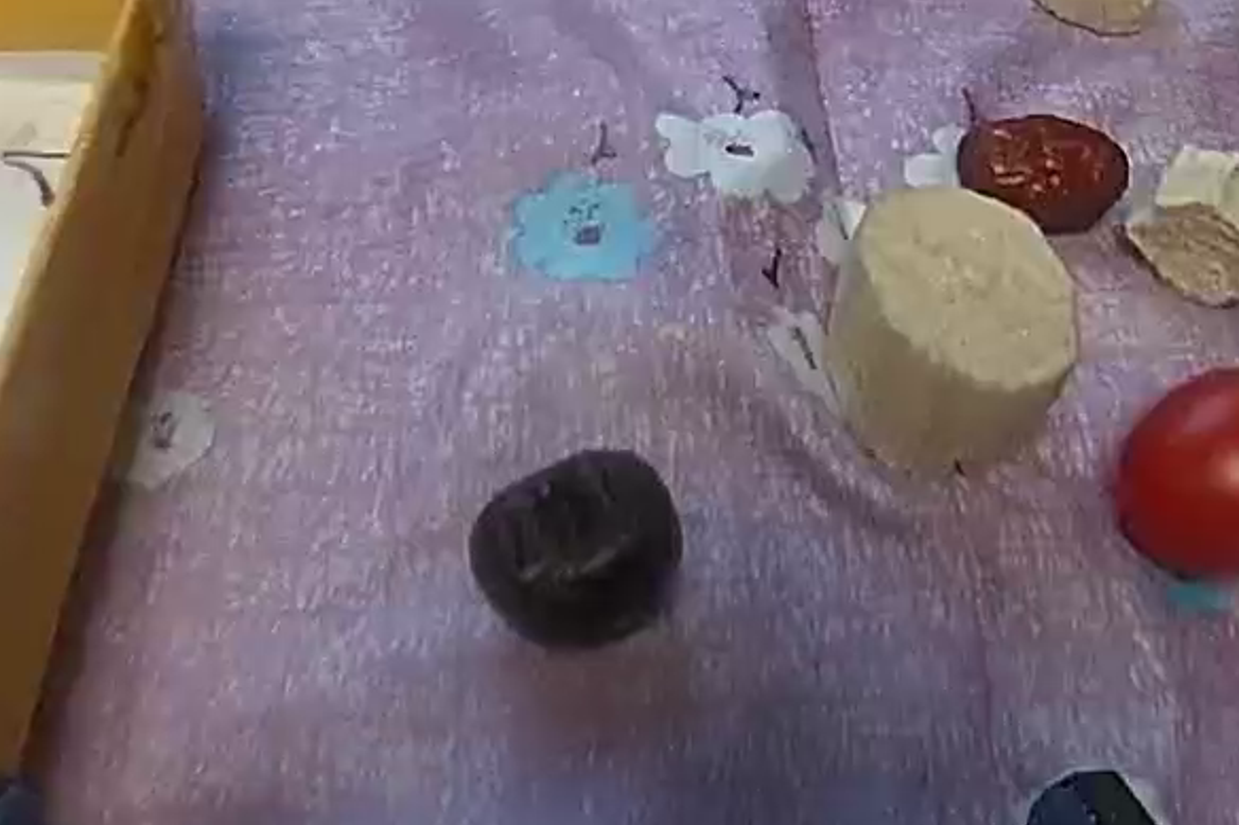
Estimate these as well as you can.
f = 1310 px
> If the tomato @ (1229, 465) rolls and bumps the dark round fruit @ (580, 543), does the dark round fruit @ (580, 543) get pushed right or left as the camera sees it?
Left
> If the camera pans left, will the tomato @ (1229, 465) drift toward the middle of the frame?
No
